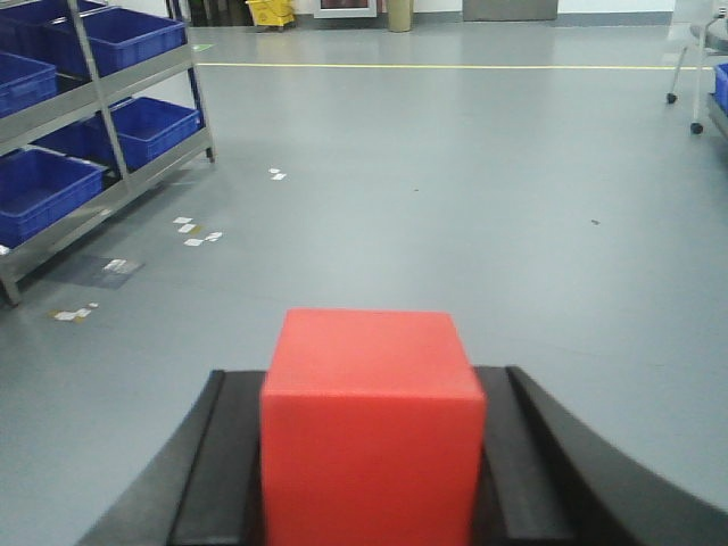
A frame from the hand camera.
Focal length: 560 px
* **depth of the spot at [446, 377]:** 0.084 metres.
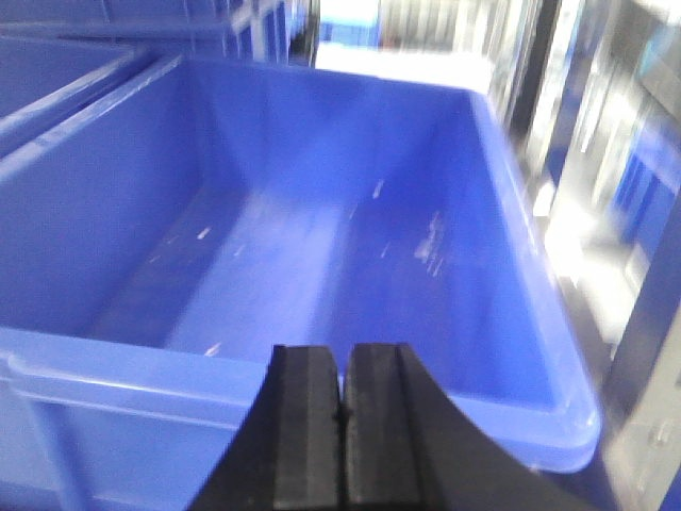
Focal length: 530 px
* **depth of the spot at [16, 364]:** 0.219 metres.
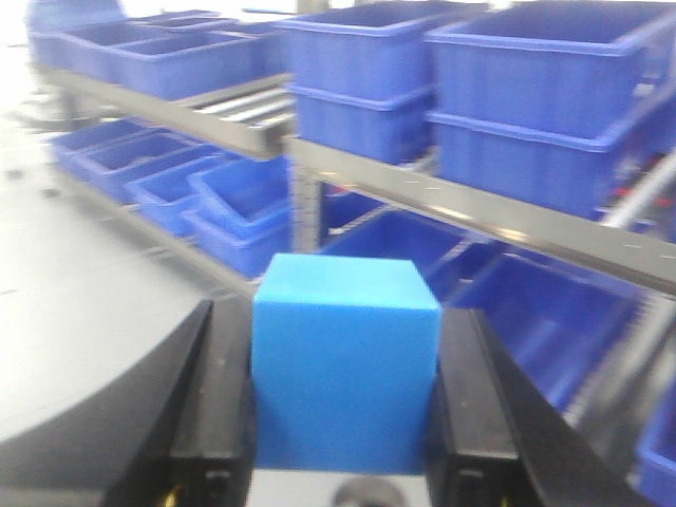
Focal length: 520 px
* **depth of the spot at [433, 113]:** 1.138 metres.
